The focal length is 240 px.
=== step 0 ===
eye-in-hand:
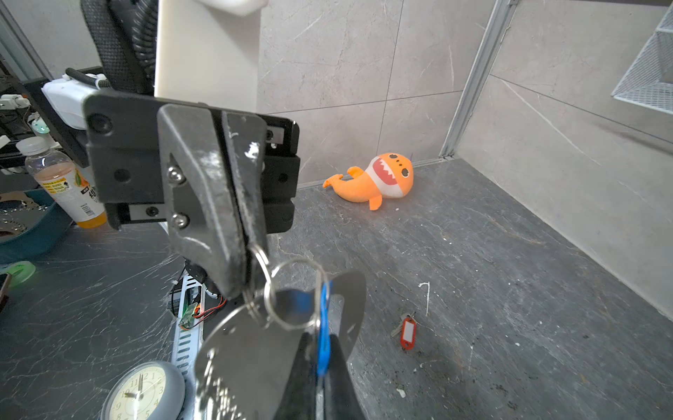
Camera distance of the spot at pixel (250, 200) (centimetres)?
roughly 8.1 cm
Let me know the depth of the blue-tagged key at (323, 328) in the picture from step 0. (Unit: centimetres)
roughly 8.8 cm
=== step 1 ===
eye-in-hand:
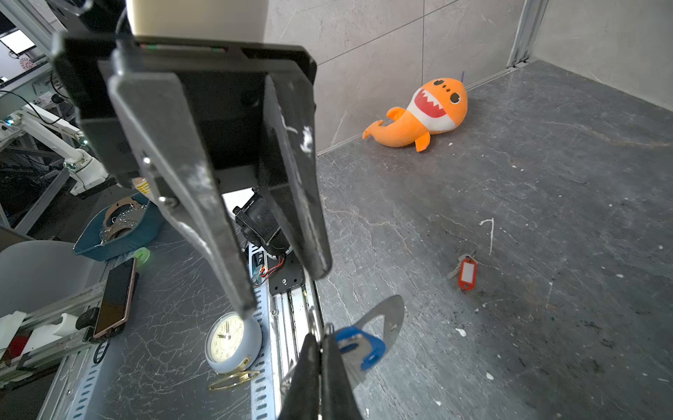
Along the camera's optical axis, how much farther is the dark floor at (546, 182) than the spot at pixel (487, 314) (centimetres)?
roughly 8.4 cm
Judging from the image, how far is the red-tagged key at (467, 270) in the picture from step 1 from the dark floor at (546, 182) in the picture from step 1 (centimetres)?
roughly 22.2 cm
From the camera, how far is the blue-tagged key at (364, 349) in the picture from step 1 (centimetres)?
roughly 12.0 cm
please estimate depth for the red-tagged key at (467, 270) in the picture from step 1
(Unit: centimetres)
roughly 37.2 cm
